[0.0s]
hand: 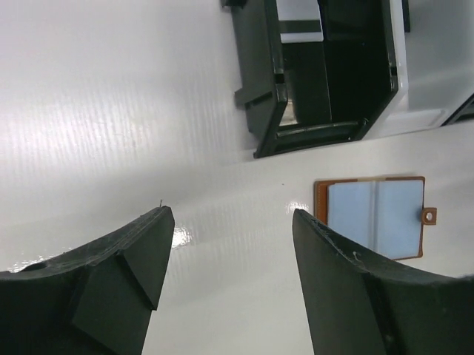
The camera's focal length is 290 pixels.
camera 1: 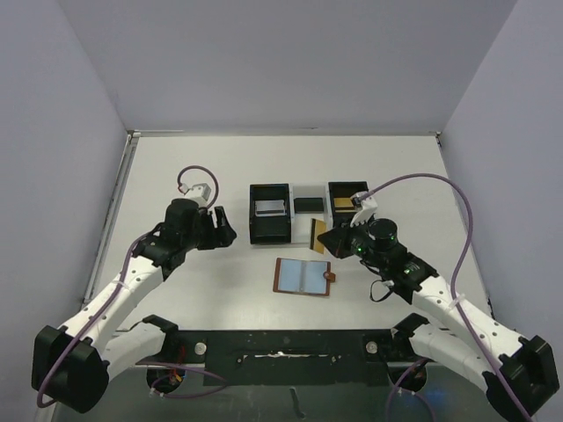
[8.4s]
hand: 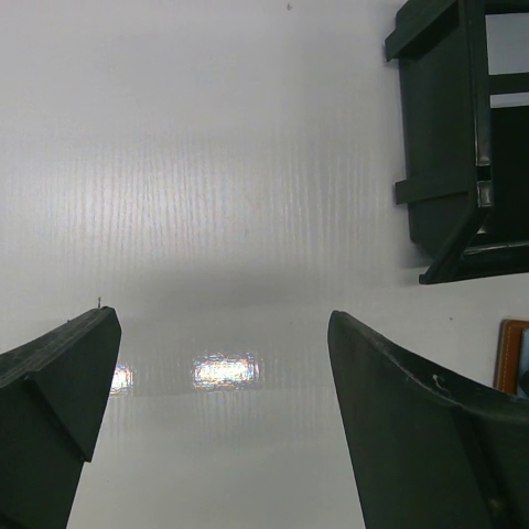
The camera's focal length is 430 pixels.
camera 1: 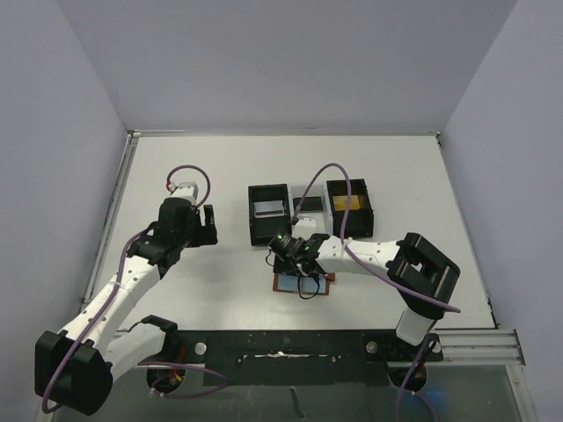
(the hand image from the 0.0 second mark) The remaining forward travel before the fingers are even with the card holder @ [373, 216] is 0.102m.
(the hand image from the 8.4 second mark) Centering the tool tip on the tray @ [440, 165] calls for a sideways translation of 0.112m right.
